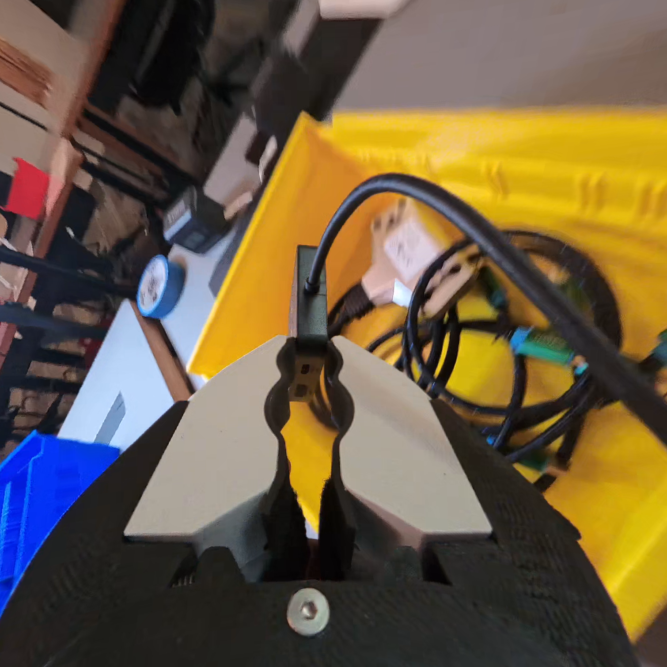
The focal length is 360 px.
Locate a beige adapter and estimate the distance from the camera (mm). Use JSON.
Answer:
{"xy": [397, 255], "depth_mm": 257}

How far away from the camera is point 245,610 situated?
4.5 centimetres

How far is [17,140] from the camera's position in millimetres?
3056

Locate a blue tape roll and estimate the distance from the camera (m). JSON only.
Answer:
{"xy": [158, 287], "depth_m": 0.534}

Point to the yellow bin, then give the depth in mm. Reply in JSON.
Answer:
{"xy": [576, 163], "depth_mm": 173}

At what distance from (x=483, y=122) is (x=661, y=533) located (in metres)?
0.191

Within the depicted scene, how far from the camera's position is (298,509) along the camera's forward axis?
214 mm

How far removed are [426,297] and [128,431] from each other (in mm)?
443

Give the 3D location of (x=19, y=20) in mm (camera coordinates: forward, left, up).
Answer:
(3738, 3193, 3143)

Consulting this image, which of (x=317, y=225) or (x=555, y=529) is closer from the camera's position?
(x=555, y=529)

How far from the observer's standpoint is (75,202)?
141.9 centimetres

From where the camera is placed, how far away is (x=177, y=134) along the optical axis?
253.4 cm

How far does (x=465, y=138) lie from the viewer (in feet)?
0.647

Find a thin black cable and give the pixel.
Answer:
[388, 181]

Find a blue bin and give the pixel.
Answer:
(20, 517)

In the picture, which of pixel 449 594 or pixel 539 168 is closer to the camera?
pixel 449 594

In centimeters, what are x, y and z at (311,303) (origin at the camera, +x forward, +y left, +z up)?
(13.0, 0.8, 1.0)

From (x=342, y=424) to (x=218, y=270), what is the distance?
436 mm

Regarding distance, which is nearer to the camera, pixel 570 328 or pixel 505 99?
pixel 570 328

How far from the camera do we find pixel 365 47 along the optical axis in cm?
41.4

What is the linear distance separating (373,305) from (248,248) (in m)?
0.107

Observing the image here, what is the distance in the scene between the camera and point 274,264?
29.9cm

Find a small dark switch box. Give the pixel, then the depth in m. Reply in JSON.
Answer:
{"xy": [308, 301], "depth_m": 0.130}
